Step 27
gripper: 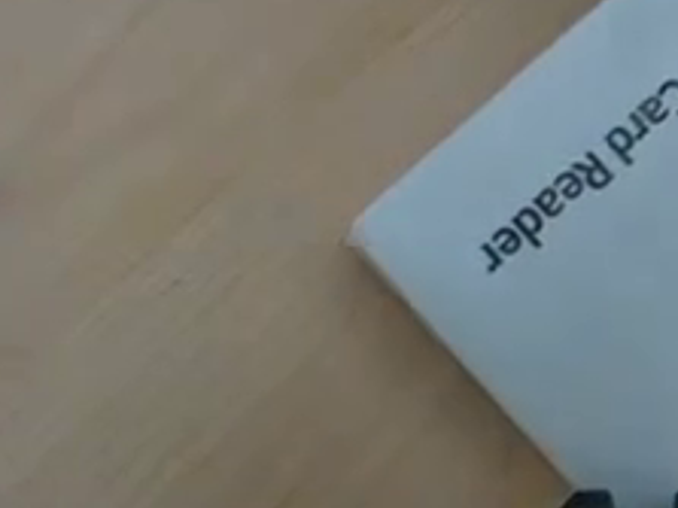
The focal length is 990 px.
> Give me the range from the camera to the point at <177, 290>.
118 mm
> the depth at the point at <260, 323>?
118 mm
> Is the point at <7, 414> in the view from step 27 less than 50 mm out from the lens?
no
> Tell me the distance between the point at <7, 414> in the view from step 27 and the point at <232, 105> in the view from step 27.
44 mm
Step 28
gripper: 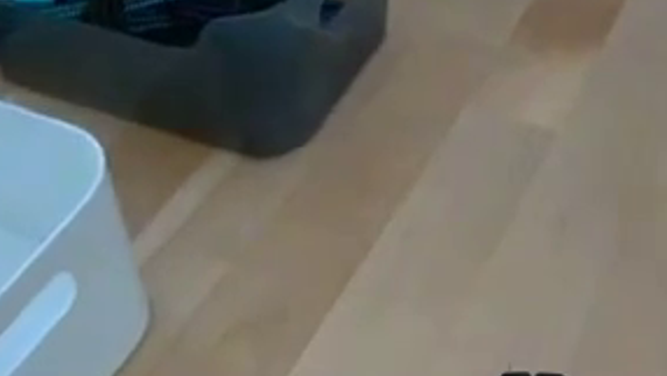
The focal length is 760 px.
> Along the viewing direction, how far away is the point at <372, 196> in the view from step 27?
123 mm
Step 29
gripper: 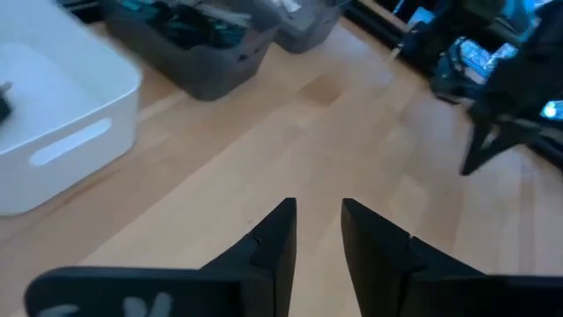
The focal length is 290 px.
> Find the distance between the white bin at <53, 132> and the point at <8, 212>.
82 mm
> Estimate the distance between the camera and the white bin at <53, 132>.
181 mm
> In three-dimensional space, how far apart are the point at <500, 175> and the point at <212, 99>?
507 mm
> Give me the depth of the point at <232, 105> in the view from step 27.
124 mm
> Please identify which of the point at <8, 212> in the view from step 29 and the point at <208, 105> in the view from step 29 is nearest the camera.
the point at <8, 212> in the view from step 29
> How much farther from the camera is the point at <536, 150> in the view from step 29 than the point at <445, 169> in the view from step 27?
493 mm
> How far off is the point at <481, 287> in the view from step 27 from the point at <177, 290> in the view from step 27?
35 mm
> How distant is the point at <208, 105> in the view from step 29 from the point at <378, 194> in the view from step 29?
246 mm
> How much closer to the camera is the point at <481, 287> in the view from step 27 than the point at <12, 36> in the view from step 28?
284 mm
